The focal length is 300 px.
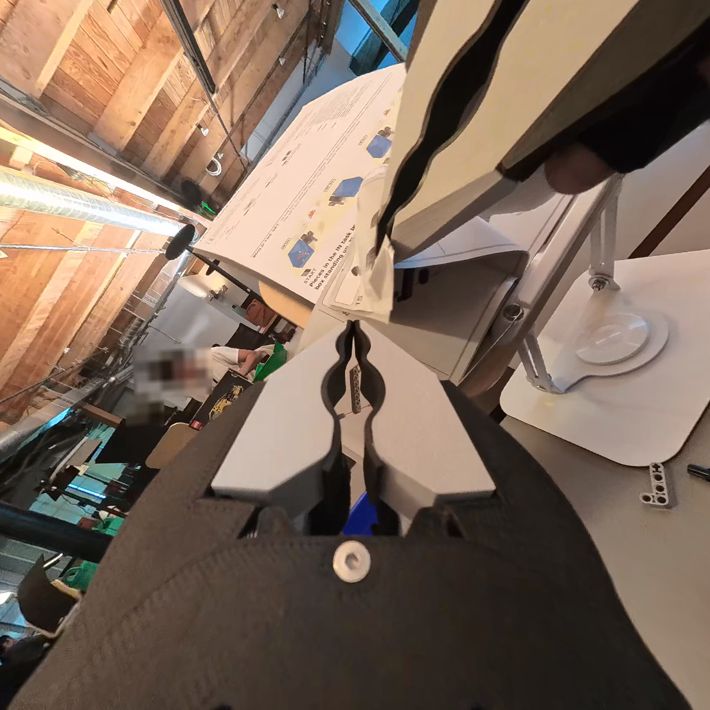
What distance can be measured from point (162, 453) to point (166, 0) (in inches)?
144.94

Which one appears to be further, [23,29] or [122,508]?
[122,508]

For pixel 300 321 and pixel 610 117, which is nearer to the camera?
pixel 610 117

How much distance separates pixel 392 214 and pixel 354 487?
1.578 feet

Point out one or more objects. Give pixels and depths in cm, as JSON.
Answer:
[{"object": "instruction booklet", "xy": [453, 246], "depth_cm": 17.1}, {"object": "grey L-shaped beam", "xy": [659, 488], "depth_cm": 22.0}]

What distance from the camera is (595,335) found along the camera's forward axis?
12.46 inches

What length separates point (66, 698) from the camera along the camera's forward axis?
37 mm

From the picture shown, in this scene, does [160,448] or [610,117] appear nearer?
[610,117]

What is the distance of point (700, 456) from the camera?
21.5 cm

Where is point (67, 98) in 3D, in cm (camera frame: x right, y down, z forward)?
(-270.9, -241.7, 280.3)

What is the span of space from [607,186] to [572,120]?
181 mm

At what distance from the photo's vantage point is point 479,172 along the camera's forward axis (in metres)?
0.092

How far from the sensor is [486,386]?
0.202m

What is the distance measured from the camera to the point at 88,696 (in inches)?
1.45

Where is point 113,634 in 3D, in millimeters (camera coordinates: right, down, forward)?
(-34, 39, 42)

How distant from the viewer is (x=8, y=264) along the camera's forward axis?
134.53 inches

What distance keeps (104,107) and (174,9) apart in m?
1.309

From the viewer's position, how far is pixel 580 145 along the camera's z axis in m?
0.084
